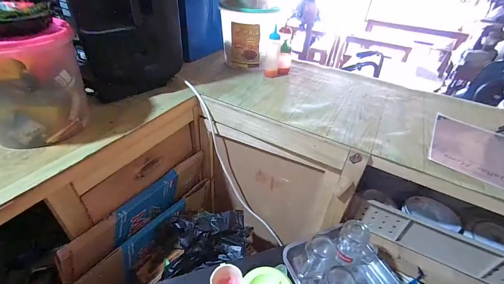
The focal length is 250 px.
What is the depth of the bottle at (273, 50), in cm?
100.1
